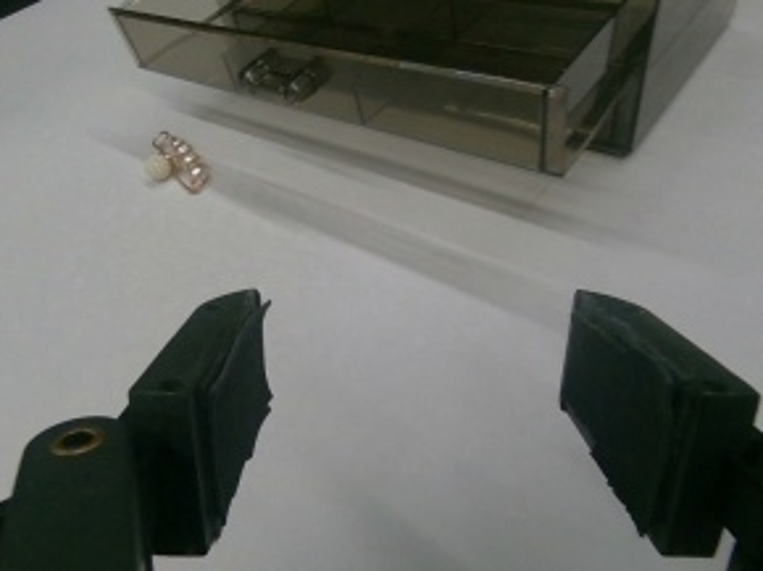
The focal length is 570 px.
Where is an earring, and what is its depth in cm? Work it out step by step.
Location: (177, 159)
Edges: (157, 154), (209, 173)
Size in pixels = √((209 - 157)² + (173 - 154)²) = 55 px
Real size ≈ 2.7 cm
Distance from the camera = focal length · real size / size in pixels = 570 · 2.7 / 55 = 28.0 cm
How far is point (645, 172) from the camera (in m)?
0.220
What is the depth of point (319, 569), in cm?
14.0
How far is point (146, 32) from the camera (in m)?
0.259
